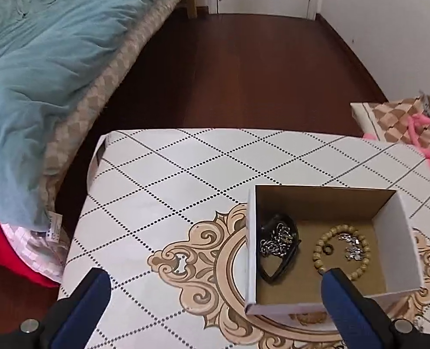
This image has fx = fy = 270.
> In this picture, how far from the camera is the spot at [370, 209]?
About 28.9 cm
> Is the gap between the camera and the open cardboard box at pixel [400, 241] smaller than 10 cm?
No
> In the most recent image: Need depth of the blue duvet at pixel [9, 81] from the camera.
About 31.2 cm
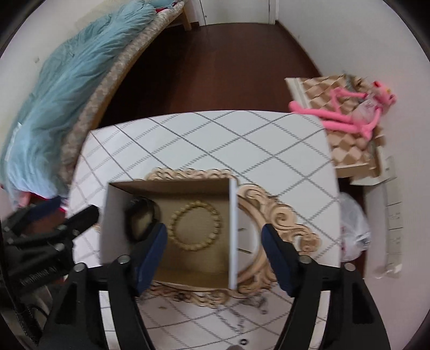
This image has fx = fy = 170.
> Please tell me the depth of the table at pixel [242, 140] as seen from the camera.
About 27.2 cm
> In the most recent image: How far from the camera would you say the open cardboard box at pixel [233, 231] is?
About 16.1 cm
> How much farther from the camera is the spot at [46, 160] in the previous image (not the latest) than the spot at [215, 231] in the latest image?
18.6 cm
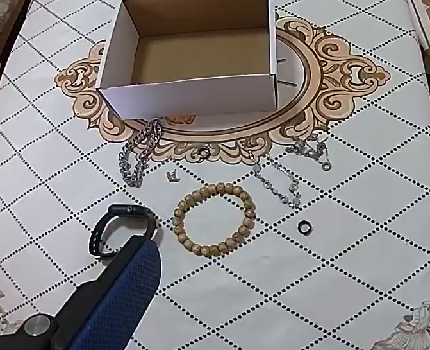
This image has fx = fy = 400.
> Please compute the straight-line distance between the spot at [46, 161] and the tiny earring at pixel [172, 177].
About 17.0 cm
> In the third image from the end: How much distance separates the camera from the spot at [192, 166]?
About 38.0 cm
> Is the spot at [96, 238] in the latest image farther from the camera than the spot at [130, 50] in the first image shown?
No
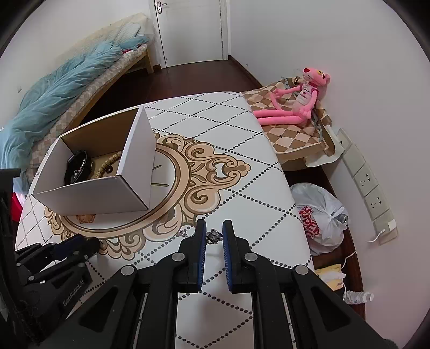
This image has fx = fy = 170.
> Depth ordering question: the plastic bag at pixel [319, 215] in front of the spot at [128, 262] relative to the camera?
No
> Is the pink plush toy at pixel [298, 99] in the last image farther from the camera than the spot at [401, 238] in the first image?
Yes
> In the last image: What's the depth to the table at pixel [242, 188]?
About 19.8 cm
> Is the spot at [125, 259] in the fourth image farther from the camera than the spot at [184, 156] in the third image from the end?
No
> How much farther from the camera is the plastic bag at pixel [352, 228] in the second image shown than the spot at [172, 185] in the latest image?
22.0 cm
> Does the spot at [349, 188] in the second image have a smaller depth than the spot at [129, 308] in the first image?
No
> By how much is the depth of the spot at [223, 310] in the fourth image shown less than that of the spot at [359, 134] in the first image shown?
95.3 cm
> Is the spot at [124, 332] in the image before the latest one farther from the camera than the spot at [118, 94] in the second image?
No
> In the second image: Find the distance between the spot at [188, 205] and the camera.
About 24.2 cm
